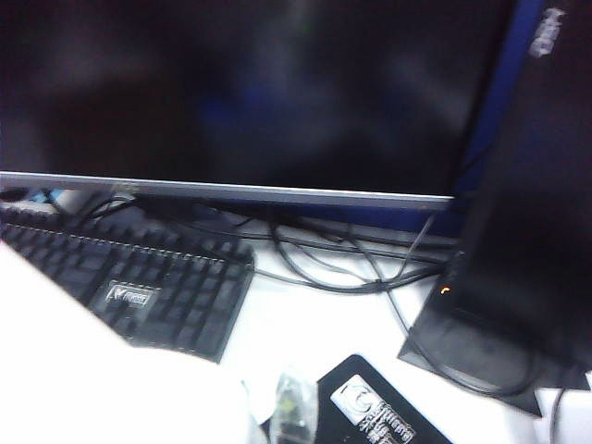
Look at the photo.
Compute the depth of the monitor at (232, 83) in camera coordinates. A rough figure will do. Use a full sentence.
From the lens, the monitor at (232, 83) is about 351 millimetres away.
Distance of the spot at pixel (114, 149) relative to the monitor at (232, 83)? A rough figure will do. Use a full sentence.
The direct distance between the monitor at (232, 83) and the spot at pixel (114, 149) works out to 128 millimetres.
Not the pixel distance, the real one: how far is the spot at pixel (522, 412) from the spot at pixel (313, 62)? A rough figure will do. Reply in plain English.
Straight-line distance, the spot at pixel (522, 412) to the spot at pixel (313, 62): 370 millimetres.
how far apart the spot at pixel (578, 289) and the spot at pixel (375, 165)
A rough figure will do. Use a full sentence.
The distance separating the spot at pixel (578, 289) and the spot at pixel (375, 165) is roughly 204 millimetres.
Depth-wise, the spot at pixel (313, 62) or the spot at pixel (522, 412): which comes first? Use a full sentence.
Of the spot at pixel (313, 62) and the spot at pixel (522, 412), the shallower in depth is the spot at pixel (313, 62).
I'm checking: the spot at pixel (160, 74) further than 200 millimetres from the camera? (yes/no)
Yes.
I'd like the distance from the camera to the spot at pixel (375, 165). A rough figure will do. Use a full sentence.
In camera coordinates, the spot at pixel (375, 165) has a depth of 390 millimetres.
